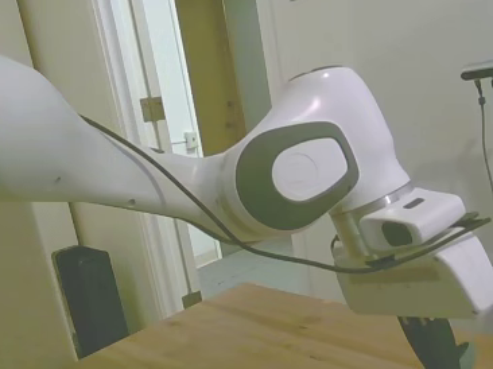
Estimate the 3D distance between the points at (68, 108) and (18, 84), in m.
0.051
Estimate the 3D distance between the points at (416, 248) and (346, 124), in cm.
12.6
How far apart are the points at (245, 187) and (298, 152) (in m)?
0.052
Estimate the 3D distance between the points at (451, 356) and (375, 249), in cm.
14.4
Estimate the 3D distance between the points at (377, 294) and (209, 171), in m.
0.212
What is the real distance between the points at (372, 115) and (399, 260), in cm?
13.8
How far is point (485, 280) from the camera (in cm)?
45.2
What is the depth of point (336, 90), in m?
0.473
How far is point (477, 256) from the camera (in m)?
0.455
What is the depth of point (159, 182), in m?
0.503
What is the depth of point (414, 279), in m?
0.496
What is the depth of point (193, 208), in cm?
52.2
